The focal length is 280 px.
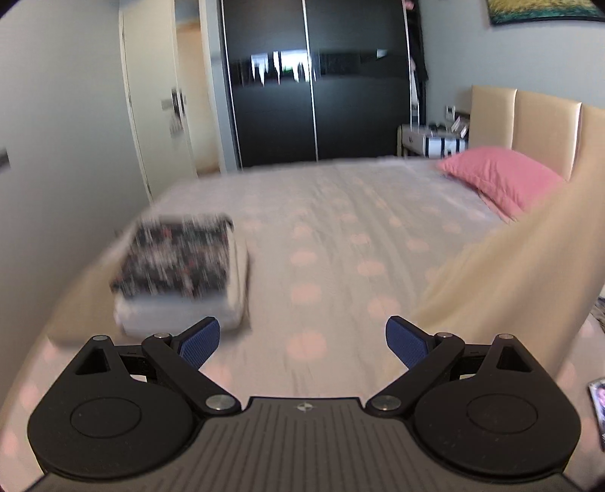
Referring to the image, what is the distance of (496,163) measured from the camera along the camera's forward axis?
3.015 feet

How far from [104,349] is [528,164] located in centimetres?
127.7

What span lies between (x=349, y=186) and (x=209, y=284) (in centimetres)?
87.9

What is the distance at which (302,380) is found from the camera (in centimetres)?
41.8

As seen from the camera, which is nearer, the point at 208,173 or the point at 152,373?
the point at 152,373

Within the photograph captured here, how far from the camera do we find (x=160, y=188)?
2176 mm

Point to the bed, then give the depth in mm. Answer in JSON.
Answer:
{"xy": [340, 235], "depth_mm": 816}

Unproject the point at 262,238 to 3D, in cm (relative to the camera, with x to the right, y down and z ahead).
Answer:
(-12.2, -3.9, 83.5)

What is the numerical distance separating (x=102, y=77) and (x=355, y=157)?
219.1 centimetres

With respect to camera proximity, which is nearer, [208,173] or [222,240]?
[222,240]

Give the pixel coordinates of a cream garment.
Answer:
[511, 273]

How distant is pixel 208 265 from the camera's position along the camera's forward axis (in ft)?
1.589

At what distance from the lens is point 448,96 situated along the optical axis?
1710 millimetres

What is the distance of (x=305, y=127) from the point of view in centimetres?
217.6

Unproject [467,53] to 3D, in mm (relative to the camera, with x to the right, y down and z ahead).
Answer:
(1099, -1330, 1294)

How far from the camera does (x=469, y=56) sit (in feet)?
4.240

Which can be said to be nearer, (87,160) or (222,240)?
(222,240)

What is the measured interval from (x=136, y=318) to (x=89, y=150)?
164.8cm

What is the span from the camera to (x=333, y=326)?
1.694 feet
